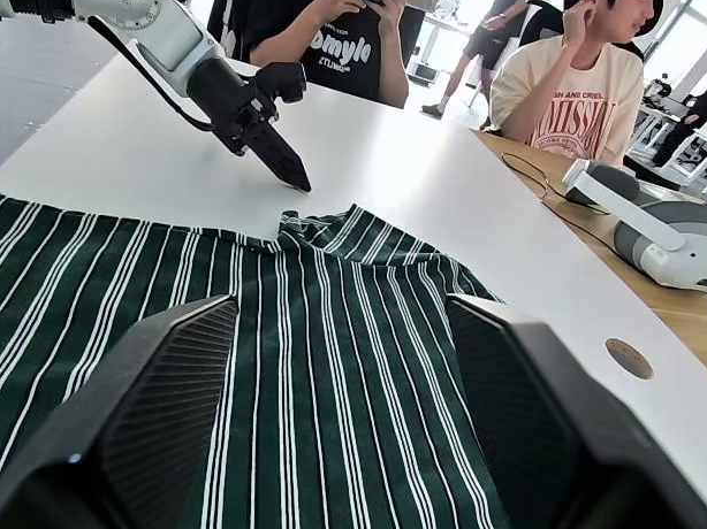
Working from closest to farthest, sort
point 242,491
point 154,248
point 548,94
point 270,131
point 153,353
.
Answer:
point 153,353 → point 242,491 → point 154,248 → point 270,131 → point 548,94

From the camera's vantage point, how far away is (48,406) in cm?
16.5

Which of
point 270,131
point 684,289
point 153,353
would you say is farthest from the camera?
point 684,289

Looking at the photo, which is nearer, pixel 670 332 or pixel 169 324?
pixel 169 324

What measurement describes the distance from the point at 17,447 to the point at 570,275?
1.687 feet

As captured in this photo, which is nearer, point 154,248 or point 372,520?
point 372,520

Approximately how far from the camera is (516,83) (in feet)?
3.252

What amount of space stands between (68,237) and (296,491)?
0.774 feet

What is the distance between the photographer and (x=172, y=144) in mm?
388

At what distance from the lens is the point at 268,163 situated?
0.366 metres

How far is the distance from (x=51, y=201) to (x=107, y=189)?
0.043 metres

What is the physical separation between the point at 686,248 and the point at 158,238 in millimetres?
629

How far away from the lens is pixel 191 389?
7.3cm

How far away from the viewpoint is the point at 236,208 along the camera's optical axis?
33.6cm

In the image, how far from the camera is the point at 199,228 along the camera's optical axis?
0.290m

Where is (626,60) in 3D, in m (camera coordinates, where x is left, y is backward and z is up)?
(-0.736, -0.977, 0.549)

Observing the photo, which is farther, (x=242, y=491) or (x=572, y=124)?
(x=572, y=124)

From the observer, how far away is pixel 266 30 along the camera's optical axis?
0.970 meters

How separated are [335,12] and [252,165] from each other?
72.9 centimetres

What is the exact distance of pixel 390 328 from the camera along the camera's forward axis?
0.274 metres

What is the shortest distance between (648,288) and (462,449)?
43.6 cm

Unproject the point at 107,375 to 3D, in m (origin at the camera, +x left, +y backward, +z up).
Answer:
(0.043, -0.059, -0.019)

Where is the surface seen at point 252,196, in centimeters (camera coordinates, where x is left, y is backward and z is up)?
(10.3, -35.9, 7.0)
